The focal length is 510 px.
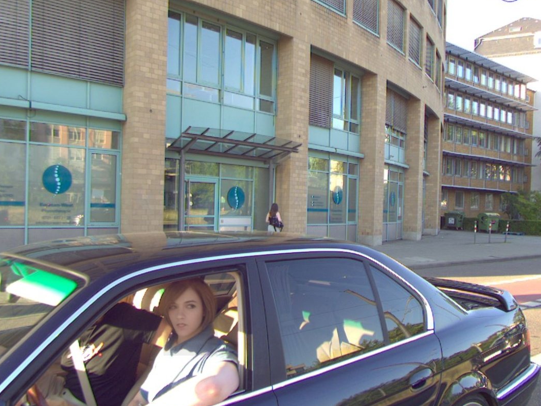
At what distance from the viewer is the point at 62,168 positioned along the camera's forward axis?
1254 centimetres

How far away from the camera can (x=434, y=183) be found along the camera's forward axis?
30288 mm

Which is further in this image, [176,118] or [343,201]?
[343,201]

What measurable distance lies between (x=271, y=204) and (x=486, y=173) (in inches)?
1737

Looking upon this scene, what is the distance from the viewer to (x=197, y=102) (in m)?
15.0

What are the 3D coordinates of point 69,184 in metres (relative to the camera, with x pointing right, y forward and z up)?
(-4.96, 12.65, 0.44)

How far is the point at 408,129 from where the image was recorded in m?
25.5

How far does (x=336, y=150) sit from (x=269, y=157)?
152 inches

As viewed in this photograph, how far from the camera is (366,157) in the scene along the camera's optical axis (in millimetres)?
21002

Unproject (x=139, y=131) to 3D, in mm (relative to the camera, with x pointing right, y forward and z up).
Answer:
(-3294, 12942, 1724)

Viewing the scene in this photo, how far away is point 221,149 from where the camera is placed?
15460 mm

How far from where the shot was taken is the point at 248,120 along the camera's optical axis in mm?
16310

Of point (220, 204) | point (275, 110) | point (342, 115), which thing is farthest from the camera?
point (342, 115)

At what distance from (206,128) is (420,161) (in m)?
15.0

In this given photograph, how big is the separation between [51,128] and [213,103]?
14.8ft

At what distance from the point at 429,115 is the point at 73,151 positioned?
2308 cm

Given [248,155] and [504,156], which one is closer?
[248,155]

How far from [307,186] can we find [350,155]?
3.98 meters

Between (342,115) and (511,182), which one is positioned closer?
(342,115)

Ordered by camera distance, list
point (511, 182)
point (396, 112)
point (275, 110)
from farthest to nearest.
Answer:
point (511, 182), point (396, 112), point (275, 110)

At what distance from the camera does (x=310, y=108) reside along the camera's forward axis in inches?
720

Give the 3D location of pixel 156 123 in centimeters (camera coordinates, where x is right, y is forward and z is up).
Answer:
(-294, 1323, 198)

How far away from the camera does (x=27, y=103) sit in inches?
462
